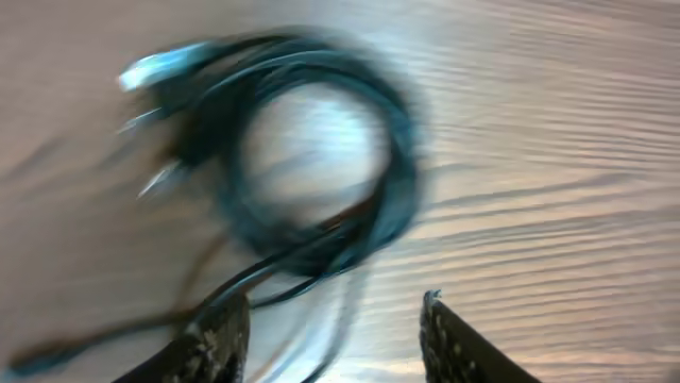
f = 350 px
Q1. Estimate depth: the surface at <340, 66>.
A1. 165 mm.

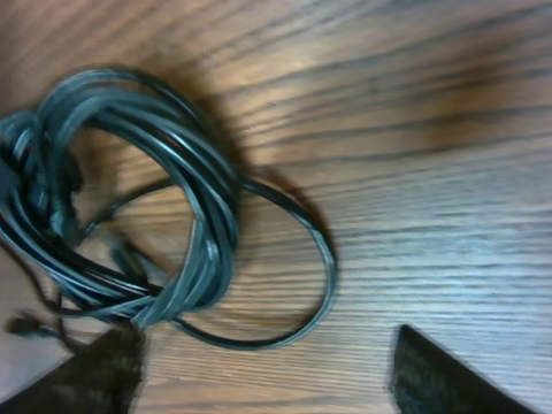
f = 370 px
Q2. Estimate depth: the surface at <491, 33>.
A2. 102 mm.

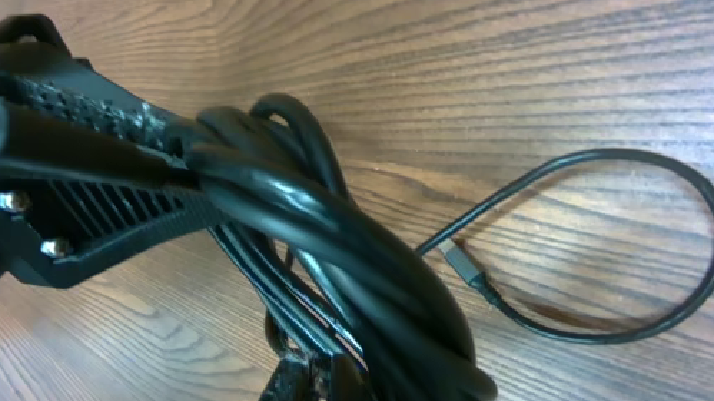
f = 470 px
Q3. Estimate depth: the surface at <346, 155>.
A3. 304 mm.

